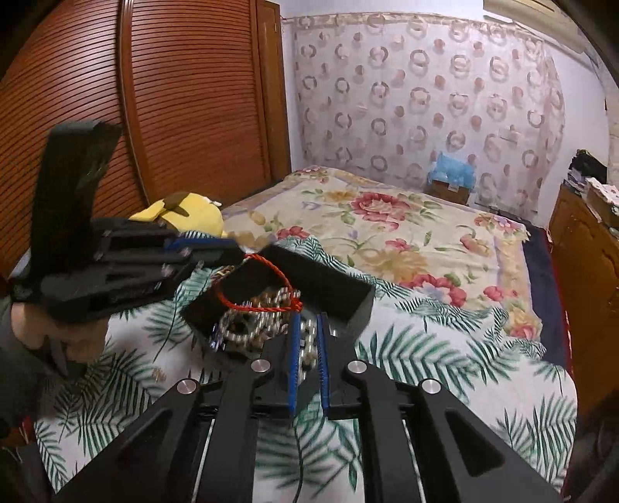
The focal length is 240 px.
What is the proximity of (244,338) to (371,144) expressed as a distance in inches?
78.66

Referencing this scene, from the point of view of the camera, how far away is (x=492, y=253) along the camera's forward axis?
742mm

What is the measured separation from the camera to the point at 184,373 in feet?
0.65

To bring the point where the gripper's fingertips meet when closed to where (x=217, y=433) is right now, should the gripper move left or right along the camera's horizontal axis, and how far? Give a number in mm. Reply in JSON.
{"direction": "left", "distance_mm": 25}

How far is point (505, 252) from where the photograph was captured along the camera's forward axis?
737 millimetres

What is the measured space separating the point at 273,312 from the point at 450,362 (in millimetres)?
183

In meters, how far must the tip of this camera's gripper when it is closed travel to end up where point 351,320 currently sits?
0.06

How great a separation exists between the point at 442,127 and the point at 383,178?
0.71 m

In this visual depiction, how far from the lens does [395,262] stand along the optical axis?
0.73 meters

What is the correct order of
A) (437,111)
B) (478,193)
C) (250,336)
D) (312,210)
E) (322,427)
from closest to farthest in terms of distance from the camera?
(322,427)
(250,336)
(312,210)
(437,111)
(478,193)

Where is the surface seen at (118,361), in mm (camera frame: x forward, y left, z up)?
(199, 229, -122)

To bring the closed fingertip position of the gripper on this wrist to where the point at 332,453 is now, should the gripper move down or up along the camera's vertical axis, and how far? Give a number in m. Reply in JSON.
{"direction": "down", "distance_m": 0.112}

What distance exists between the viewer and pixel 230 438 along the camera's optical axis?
0.05 metres

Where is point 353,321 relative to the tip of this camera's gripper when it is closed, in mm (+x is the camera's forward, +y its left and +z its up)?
(48, -34, -10)

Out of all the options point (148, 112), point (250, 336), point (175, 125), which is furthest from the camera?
point (175, 125)

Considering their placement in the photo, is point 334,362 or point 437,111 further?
point 437,111

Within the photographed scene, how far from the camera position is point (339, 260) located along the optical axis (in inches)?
29.51

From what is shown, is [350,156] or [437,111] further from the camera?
[350,156]

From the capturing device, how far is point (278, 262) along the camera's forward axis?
0.851ft

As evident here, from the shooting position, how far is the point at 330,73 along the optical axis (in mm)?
1559

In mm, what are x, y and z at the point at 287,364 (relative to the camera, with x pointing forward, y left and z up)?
(84, 8, -39)

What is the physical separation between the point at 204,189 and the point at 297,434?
1.05 m

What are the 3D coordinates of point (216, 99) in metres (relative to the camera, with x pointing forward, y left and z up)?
(0.835, 0.415, 0.727)

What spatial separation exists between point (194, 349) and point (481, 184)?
2.06 meters

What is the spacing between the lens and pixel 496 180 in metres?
1.35

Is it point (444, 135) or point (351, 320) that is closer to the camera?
point (351, 320)

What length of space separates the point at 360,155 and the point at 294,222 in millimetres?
1315
